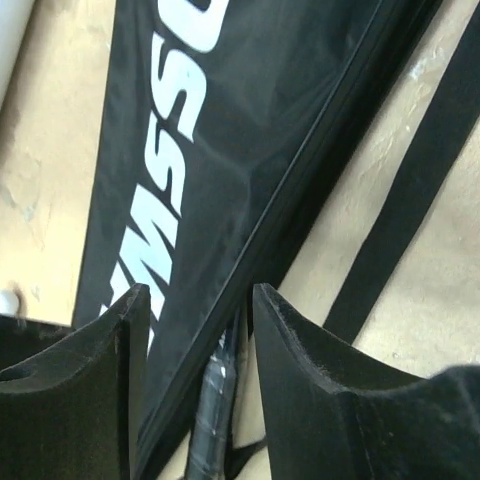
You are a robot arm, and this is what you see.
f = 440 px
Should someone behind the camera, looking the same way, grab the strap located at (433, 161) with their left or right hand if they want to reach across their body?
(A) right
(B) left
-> (B)
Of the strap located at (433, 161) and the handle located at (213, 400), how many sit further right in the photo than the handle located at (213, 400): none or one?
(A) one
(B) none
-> (A)
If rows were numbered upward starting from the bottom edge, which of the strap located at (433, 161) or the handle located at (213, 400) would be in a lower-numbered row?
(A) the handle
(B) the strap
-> (A)
